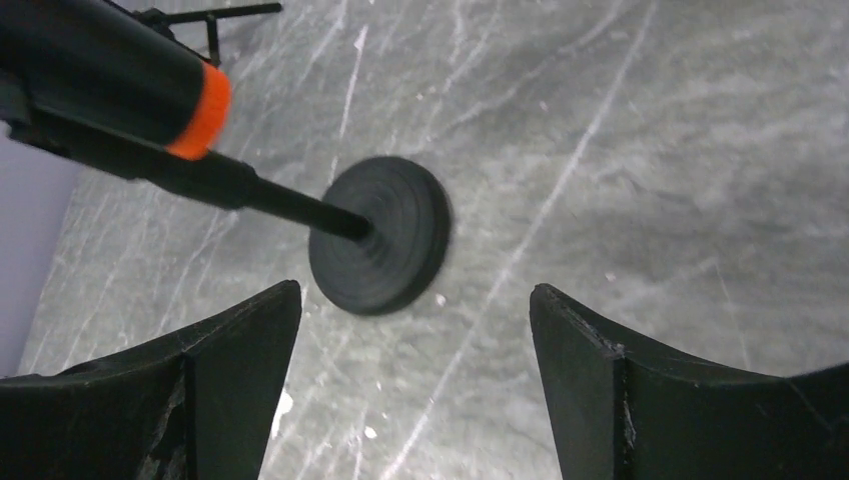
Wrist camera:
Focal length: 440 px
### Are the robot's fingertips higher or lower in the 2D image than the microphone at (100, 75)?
lower

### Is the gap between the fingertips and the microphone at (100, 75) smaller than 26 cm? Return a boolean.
true

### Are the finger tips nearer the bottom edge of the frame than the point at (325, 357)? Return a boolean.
false

